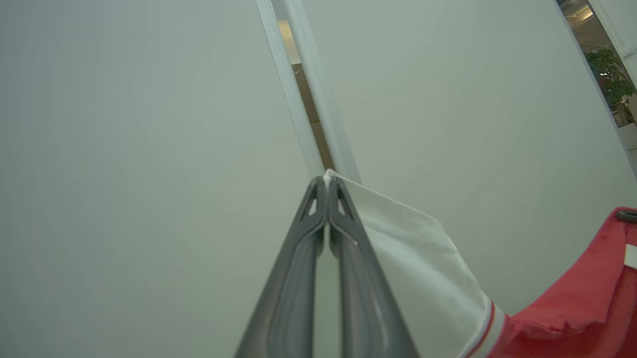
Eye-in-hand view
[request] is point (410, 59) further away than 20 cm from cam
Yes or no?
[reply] yes
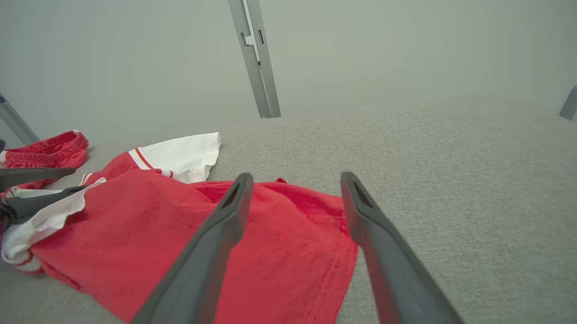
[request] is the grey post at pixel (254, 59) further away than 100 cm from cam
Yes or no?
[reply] no
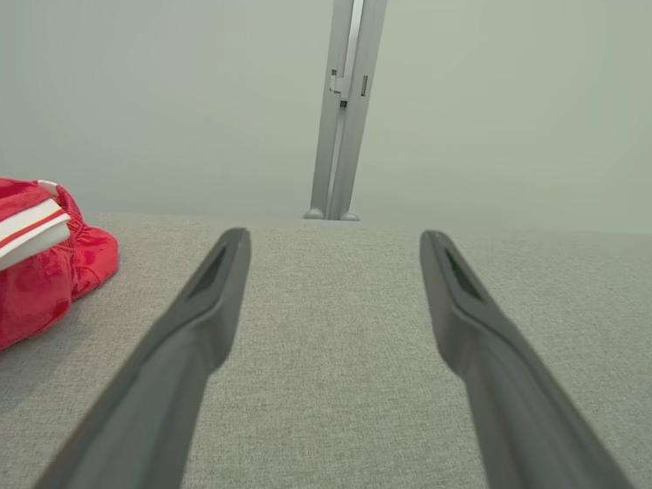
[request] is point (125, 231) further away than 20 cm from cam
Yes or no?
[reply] yes
